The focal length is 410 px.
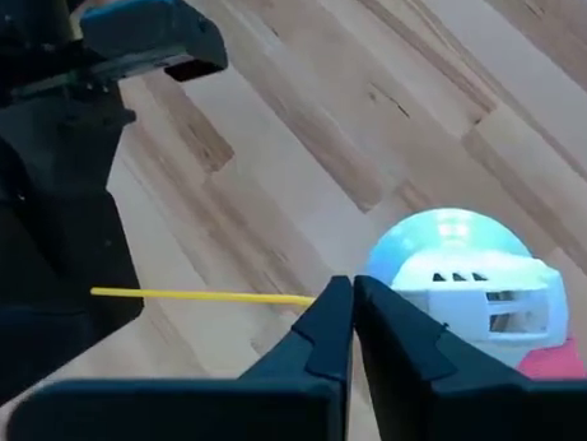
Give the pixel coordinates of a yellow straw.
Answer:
[205, 297]

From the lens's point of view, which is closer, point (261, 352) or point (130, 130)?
point (261, 352)

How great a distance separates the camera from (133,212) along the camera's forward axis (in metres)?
0.369

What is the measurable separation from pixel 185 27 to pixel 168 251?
0.234m

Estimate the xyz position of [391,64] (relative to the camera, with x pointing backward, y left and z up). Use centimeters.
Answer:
(-32.1, -7.7, 12.3)

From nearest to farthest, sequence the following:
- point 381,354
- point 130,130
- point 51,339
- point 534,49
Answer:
1. point 381,354
2. point 51,339
3. point 534,49
4. point 130,130

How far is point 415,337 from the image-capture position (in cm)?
7.0

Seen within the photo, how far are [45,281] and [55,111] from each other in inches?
2.83

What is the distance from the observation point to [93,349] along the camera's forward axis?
36.7 centimetres

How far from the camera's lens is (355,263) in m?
0.315

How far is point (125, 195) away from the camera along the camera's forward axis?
0.373 m

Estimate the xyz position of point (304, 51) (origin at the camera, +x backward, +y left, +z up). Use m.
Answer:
(-0.341, -0.010, 0.139)

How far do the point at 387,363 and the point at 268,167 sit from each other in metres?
0.277

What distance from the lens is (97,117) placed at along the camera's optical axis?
18.8 cm

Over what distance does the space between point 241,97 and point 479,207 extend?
0.695 ft

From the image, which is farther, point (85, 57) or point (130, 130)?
point (130, 130)

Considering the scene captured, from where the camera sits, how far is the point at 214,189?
0.352 metres

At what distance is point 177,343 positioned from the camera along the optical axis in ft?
1.141
